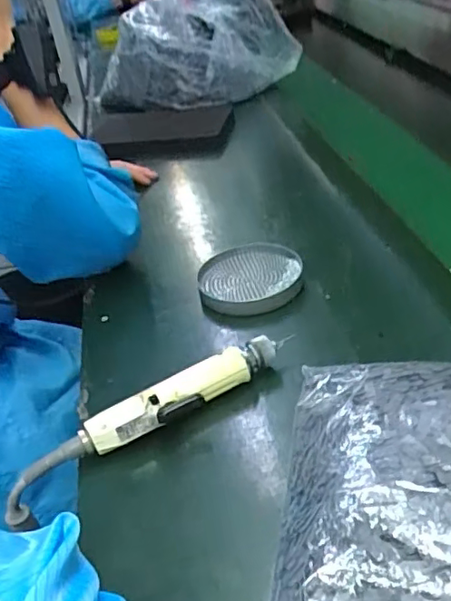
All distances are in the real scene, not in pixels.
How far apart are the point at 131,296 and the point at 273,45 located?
31.77 inches

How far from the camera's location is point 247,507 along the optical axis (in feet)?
1.320

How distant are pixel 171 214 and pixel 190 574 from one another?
539mm

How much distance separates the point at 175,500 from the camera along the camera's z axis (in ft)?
1.406

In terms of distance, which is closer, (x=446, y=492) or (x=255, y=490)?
(x=446, y=492)

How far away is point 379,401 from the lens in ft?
1.402

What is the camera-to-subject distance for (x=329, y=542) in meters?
0.334

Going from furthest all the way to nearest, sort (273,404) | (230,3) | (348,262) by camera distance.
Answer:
(230,3)
(348,262)
(273,404)

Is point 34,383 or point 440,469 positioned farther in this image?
point 34,383

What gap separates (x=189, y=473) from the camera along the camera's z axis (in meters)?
0.449

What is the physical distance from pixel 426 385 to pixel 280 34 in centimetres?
99.7

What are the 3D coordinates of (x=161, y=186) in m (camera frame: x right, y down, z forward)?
(-0.098, -0.174, 0.915)

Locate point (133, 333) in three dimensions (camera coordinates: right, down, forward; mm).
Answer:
(-96, 36, 606)

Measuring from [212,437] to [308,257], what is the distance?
285 millimetres

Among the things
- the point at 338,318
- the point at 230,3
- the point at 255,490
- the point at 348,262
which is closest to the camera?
the point at 255,490

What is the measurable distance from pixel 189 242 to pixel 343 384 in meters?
0.358

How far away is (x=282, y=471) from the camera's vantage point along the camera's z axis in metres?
0.413

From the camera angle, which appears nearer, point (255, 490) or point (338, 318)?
point (255, 490)

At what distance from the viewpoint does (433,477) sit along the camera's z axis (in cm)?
35.6

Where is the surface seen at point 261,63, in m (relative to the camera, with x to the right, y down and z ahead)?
(0.078, -0.486, 1.241)

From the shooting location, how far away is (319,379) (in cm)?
48.1

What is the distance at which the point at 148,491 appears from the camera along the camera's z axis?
1.457ft

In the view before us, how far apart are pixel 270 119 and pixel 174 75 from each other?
0.711ft
